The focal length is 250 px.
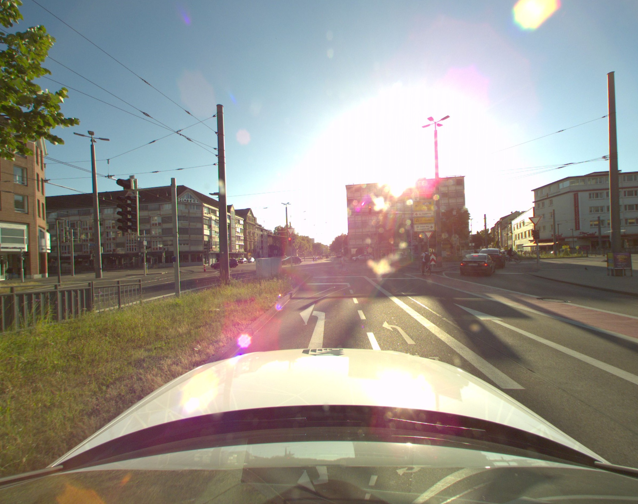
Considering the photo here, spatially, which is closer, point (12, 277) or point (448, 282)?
point (448, 282)

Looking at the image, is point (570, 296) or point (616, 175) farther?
point (616, 175)

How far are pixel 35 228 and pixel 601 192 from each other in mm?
94437

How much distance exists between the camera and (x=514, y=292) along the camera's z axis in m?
9.51

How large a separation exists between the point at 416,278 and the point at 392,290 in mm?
5399

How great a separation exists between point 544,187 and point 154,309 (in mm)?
79431

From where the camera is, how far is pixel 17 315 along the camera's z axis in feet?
15.4

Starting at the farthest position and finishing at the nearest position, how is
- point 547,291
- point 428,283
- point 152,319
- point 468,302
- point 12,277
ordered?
point 12,277, point 428,283, point 547,291, point 468,302, point 152,319

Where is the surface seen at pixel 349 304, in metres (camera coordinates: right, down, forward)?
(0.94, 1.60, 7.72)

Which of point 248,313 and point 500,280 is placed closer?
point 248,313

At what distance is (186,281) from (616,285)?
2273cm

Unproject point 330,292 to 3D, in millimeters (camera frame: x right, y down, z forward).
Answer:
(460, 1627, 10052)

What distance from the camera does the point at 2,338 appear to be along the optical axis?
3.56 metres

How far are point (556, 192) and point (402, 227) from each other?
33187mm

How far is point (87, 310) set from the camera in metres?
5.78

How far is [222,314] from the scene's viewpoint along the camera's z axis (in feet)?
20.1

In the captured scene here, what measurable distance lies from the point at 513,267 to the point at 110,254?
80.9m

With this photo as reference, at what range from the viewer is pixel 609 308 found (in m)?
6.67

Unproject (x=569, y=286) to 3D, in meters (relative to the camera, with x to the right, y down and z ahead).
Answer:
(10.96, 1.48, 10.89)

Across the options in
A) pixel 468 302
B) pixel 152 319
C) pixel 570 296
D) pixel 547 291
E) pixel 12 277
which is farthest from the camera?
pixel 12 277

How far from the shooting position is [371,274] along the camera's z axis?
19016 mm

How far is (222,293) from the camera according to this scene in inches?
363

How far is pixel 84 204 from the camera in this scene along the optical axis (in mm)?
67482
